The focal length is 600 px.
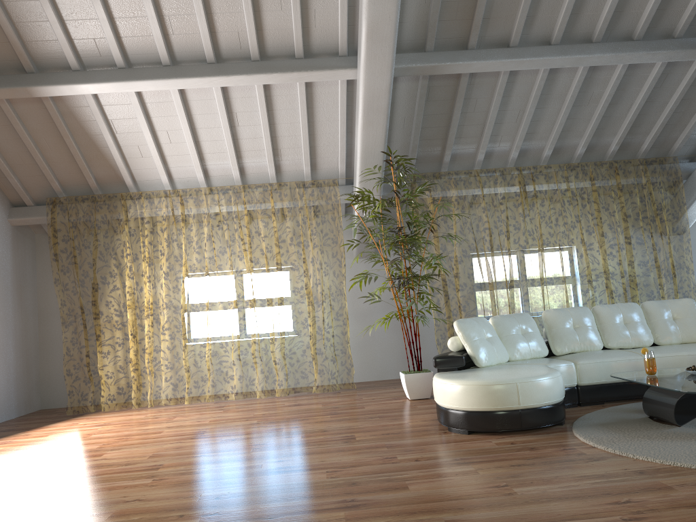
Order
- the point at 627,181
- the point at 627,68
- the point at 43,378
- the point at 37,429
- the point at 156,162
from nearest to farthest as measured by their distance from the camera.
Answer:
the point at 37,429, the point at 627,68, the point at 156,162, the point at 43,378, the point at 627,181

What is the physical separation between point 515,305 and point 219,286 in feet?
23.4

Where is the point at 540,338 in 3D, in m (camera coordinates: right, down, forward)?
(1.71, 0.69, 5.36)

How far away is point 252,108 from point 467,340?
11.2ft

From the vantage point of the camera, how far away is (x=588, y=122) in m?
7.16

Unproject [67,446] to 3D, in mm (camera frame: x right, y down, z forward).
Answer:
(-2308, 1524, 4961)

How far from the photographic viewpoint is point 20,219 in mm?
7292

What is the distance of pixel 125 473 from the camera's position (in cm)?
383

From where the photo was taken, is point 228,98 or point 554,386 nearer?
point 554,386

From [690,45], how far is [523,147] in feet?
6.66

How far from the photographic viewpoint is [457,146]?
24.0ft

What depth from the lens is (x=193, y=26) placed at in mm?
5554

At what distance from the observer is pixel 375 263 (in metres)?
6.77

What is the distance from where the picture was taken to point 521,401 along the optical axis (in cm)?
404

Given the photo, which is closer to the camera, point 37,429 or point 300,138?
point 37,429

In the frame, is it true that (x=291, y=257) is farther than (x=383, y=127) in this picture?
Yes

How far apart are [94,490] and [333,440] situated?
1618 millimetres

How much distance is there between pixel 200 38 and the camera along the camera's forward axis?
5.67 metres

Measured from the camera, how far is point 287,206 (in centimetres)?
1434

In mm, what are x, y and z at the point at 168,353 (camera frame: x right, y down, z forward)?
(-4503, 2315, 15154)

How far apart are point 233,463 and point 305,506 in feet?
3.81

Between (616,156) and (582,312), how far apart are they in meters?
3.18

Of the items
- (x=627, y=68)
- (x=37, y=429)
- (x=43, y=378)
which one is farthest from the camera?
(x=43, y=378)
